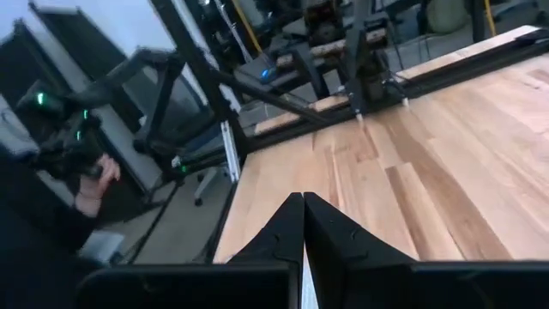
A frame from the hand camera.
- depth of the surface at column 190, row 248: 176 centimeters.
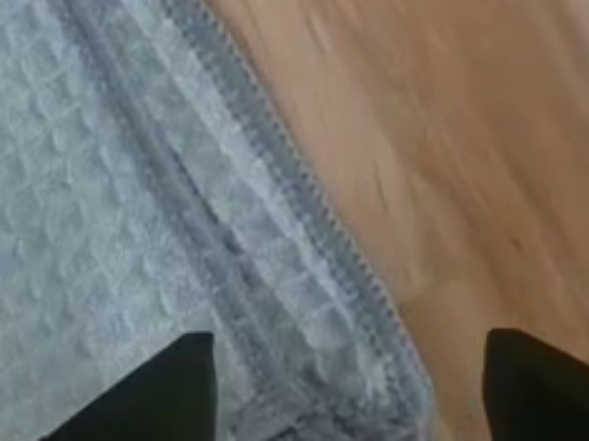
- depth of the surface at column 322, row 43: 14 centimeters.
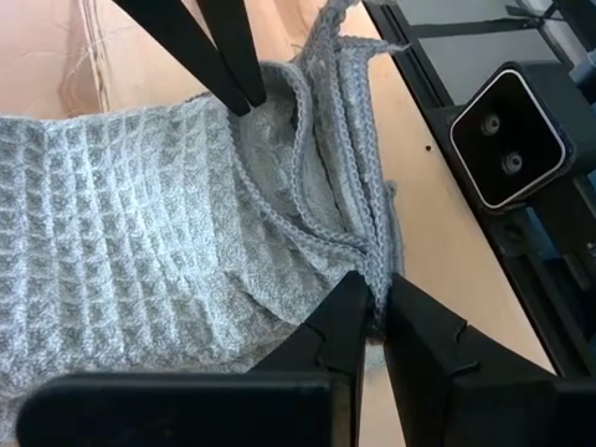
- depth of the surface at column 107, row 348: 12 centimeters.
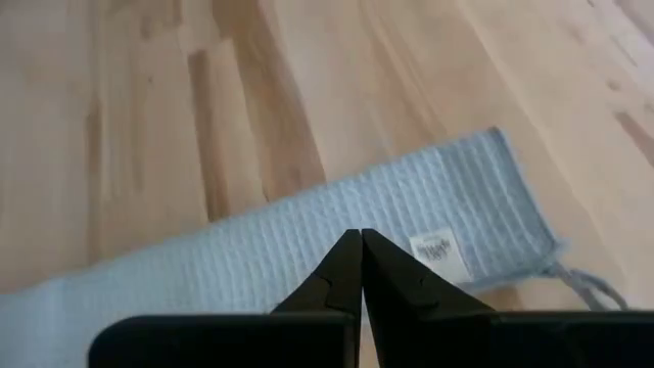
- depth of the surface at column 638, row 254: 17 centimeters.
